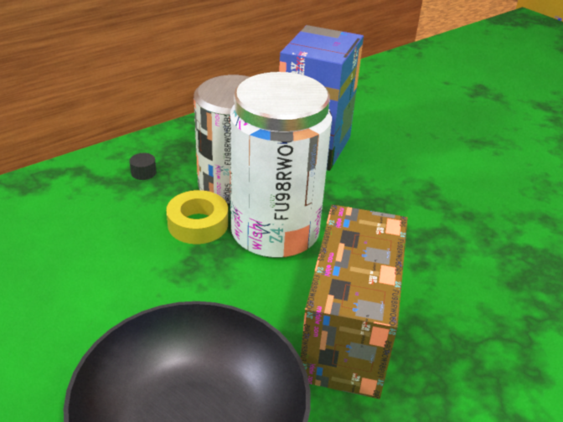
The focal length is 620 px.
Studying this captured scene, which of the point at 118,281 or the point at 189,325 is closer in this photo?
the point at 189,325

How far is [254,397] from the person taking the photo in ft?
1.442

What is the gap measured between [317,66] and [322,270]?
0.816ft

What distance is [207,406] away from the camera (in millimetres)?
435

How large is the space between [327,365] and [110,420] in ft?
0.506

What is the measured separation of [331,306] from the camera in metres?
0.414

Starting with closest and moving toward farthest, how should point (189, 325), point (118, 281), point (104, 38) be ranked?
point (189, 325)
point (118, 281)
point (104, 38)

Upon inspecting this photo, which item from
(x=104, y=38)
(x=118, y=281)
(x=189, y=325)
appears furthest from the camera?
(x=104, y=38)

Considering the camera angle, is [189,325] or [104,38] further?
[104,38]

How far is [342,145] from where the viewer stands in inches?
27.55

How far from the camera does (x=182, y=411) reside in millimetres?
431

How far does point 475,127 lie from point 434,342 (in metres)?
0.353

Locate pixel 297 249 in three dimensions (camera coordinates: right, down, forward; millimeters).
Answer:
(15, 34, 557)

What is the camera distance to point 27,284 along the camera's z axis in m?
0.523

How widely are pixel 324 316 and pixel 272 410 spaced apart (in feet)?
0.250

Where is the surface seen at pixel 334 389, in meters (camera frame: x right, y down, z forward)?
(0.039, 0.131, 0.457)

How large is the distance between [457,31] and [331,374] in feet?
2.357

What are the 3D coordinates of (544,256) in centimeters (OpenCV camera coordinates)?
(24.2, 4.2, 58.3)

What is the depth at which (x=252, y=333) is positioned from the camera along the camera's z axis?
1.494 ft

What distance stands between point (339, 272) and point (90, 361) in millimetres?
183

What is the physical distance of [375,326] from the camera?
40.7cm

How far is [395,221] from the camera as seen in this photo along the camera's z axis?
48.6 cm
